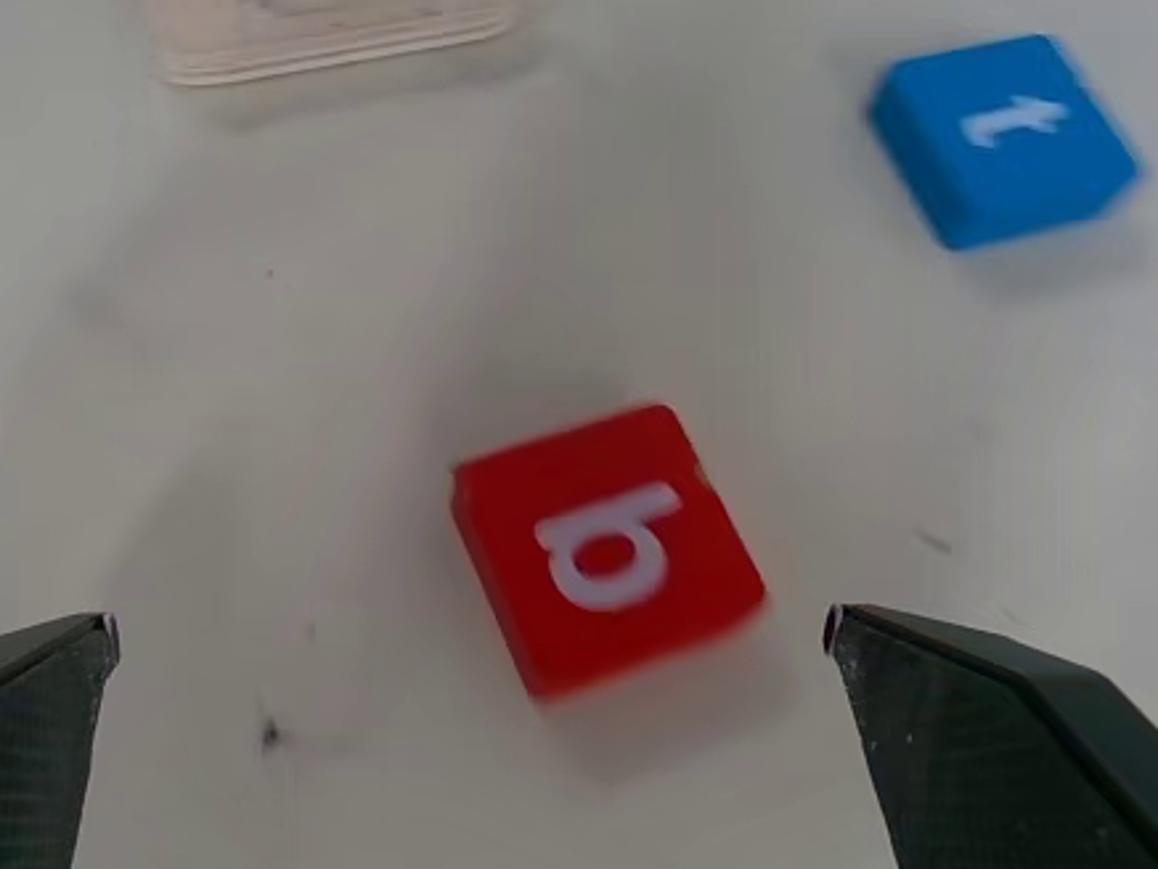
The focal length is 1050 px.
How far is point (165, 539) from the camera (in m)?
0.149
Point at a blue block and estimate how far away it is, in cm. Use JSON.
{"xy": [1005, 149], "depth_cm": 16.7}
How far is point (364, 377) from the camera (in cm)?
16.0
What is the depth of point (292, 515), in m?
0.151
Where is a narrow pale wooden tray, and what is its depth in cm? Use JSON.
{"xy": [250, 1], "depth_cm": 18.0}
